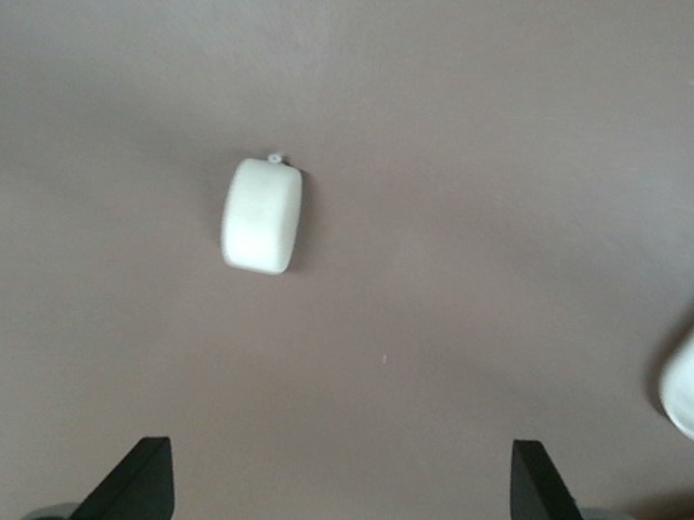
<question>Find the distance between the spot at pixel (161, 208) and the camera. (in m)</question>
<answer>The photo places the spot at pixel (161, 208) at a depth of 0.354 metres.</answer>
<question>Say the depth of the spot at pixel (641, 317). (in m)</question>
<answer>The depth of the spot at pixel (641, 317) is 0.345 metres.</answer>
<question>Which sits closer to the camera, the bun near (262, 216) or the spot at pixel (309, 387), in this frame?</question>
<answer>In the depth comparison of the bun near (262, 216) and the spot at pixel (309, 387), the closer one is the bun near (262, 216).</answer>
<question>How far off is the bun near (262, 216) from the spot at pixel (176, 33), in m?</question>
<answer>The real-world distance between the spot at pixel (176, 33) and the bun near (262, 216) is approximately 0.116 metres.</answer>
<question>0.1 metres: is the spot at pixel (446, 158) farther than that from the camera? True or false?</question>
<answer>true</answer>
<question>Could you estimate how far the spot at pixel (529, 75) is from the camera, in m?</question>
<answer>Measured from the camera, the spot at pixel (529, 75) is 0.315 metres away.</answer>
